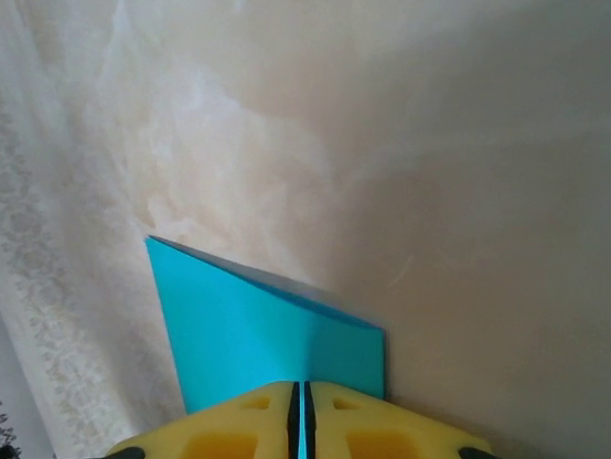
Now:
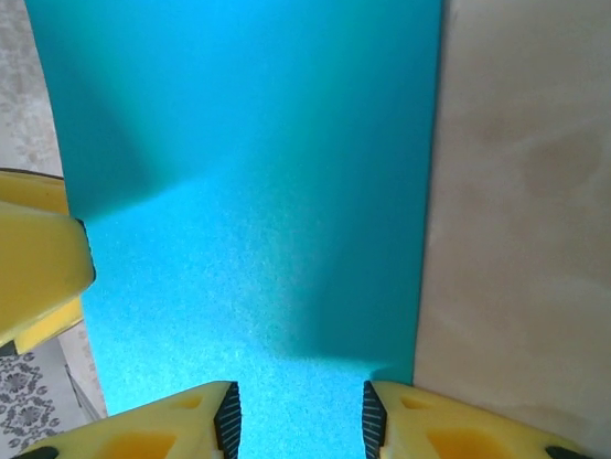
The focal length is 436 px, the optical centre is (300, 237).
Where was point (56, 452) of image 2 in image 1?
on the gripper
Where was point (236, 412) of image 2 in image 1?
on the gripper
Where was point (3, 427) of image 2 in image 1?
out of view
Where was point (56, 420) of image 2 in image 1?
out of view
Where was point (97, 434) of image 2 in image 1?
on the gripper
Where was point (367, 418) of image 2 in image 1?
on the gripper
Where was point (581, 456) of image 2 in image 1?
on the gripper
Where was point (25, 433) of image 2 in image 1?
out of view
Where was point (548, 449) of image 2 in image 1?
on the gripper
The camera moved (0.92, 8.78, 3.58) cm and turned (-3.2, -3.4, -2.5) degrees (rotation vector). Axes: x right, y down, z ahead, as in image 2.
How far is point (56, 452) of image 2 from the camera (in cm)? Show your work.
Same point in image 1: it moves with the camera, so can't triangulate
Depth by eye: about 6.2 cm
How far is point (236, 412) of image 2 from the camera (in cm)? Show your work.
Same point in image 1: it moves with the camera, so can't triangulate
Depth by eye: about 9.2 cm
